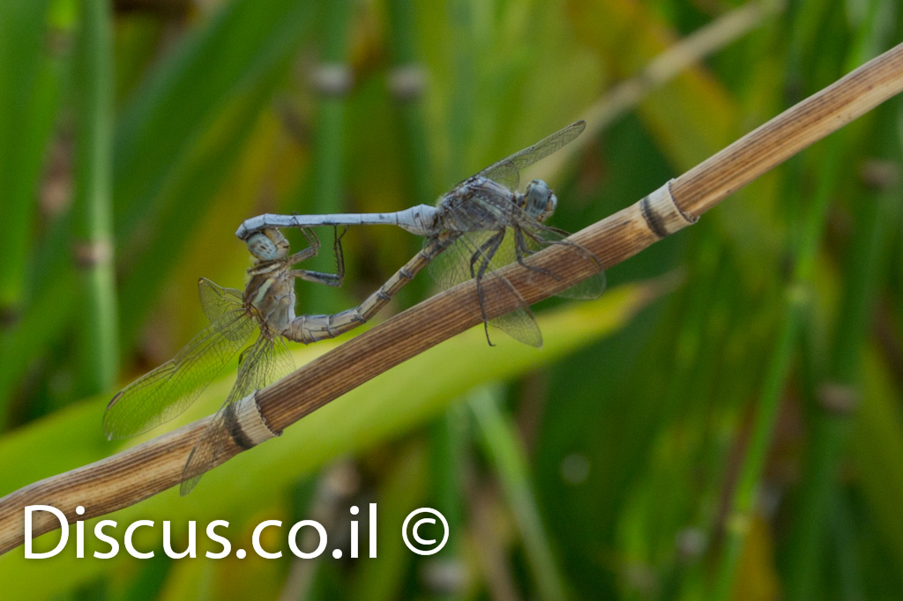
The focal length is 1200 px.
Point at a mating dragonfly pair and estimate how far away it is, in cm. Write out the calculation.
Pixel: (270, 291)
Edges: (104, 417), (585, 124)
Span in pixels = √((585 - 104)² + (417 - 124)²) = 563 px
Actual span ≈ 7.3 cm
Depth = focal length × actual span / span in pixels = 1200 × 7.3 / 563 = 15.6 cm
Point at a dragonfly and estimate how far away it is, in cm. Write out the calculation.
Pixel: (474, 237)
Edges: (235, 234), (585, 248)
Span in pixels = √((585 - 235)² + (248 - 234)²) = 350 px
Actual span ≈ 4.5 cm
Depth = focal length × actual span / span in pixels = 1200 × 4.5 / 350 = 15.4 cm
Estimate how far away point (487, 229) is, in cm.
15.6
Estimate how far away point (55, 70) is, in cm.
20.5
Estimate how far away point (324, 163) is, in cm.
22.9
